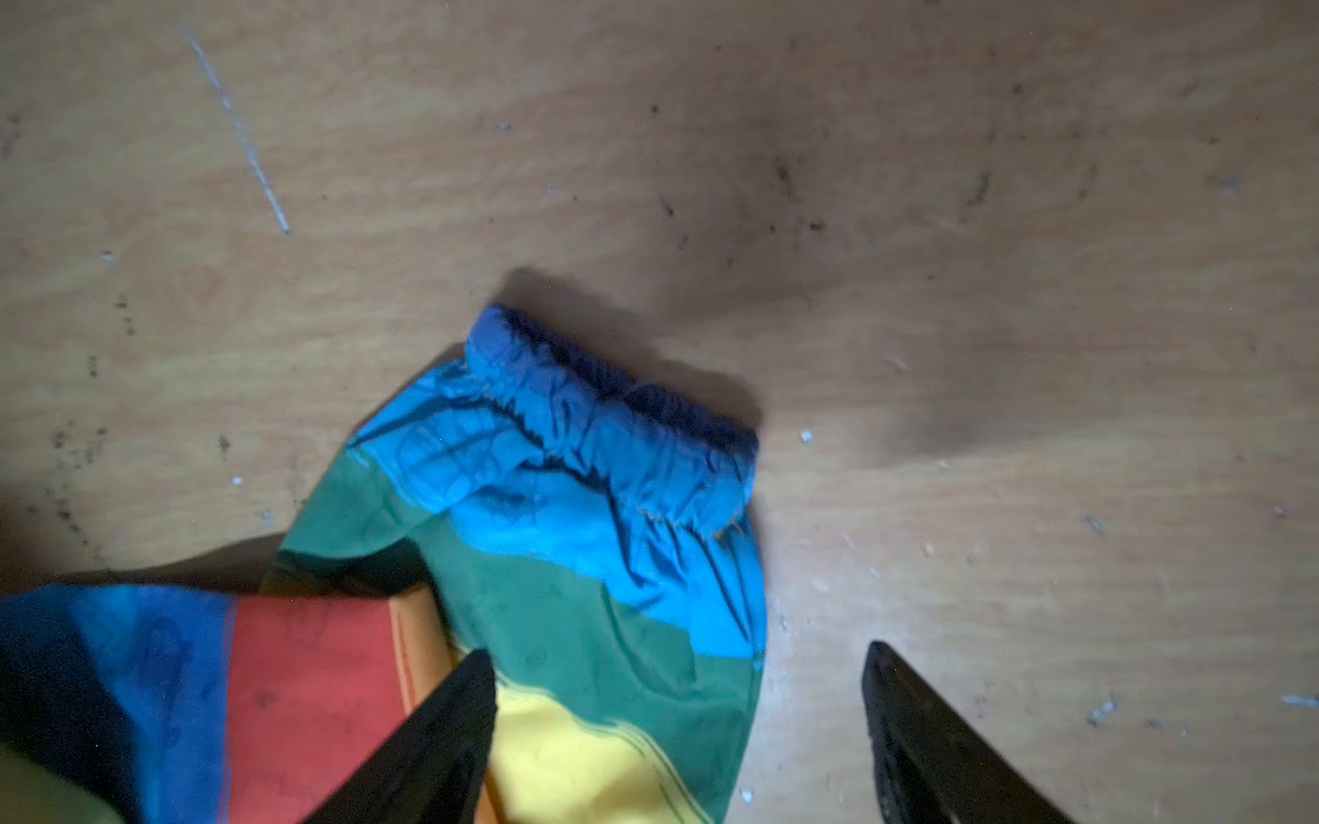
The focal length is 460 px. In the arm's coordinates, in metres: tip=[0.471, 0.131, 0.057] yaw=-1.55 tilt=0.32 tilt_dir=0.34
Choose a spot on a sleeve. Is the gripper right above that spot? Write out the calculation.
Sleeve: pixel (593, 614)
Spot straight below the gripper: (678, 588)
Error right in the image ≈ -0.025 m
Error up in the image ≈ -0.012 m
Image right, in the arm's axes = (cos(yaw), sin(yaw)) = (cos(-1.55), sin(-1.55)) = (0.021, -1.000)
Image up, in the arm's axes = (-sin(yaw), cos(yaw)) = (1.000, 0.021)
Move = error right × image right + error up × image up = -0.025 × (0.021, -1.000) + (-0.012) × (1.000, 0.021) = (-0.013, 0.025) m
New position = tip + move = (0.471, 0.131) + (-0.013, 0.025) = (0.458, 0.156) m
Length of the move = √((-0.013)² + 0.025²) = 0.028 m
Lined up (within 0.02 m)? 0.028 ≥ 0.02, so no
